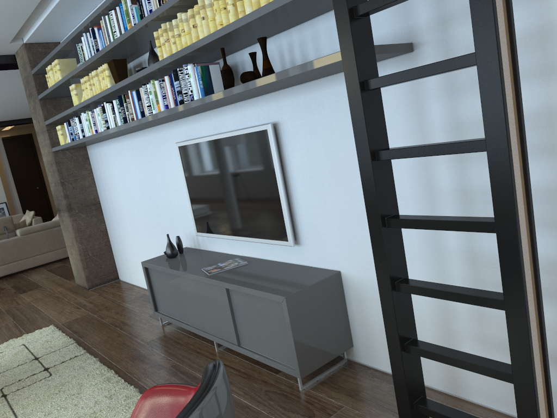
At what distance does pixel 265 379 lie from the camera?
3.04m

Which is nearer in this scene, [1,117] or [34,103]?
[34,103]

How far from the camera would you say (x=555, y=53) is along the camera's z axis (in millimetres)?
1761

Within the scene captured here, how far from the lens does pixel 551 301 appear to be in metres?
2.00

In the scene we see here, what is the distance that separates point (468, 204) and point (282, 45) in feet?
4.69

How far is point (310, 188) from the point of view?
2.97 m

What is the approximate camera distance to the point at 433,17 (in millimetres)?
2085

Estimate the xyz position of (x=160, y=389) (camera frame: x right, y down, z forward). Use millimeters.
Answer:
(-453, 693, 1855)

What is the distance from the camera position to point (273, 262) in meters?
3.41

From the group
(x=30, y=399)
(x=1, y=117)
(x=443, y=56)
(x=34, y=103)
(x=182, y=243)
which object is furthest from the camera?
(x=1, y=117)

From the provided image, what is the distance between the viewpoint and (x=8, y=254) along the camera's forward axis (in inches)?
304

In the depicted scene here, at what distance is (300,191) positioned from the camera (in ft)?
10.00

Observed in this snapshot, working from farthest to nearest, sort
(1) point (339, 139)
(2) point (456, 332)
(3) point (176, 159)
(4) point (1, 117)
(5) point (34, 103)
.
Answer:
(4) point (1, 117) > (5) point (34, 103) > (3) point (176, 159) > (1) point (339, 139) > (2) point (456, 332)

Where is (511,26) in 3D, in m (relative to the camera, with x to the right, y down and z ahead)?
(0.70, -0.54, 1.44)

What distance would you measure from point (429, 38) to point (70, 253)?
5.46m

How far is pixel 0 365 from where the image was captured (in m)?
4.04

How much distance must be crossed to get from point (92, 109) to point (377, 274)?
3.94 metres

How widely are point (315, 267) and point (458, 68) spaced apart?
1817mm

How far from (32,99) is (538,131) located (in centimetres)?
568

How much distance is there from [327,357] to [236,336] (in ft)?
2.27

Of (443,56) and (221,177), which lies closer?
(443,56)

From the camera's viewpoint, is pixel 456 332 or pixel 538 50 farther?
pixel 456 332

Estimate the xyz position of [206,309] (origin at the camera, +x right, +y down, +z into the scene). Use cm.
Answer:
(-52, 73, 350)
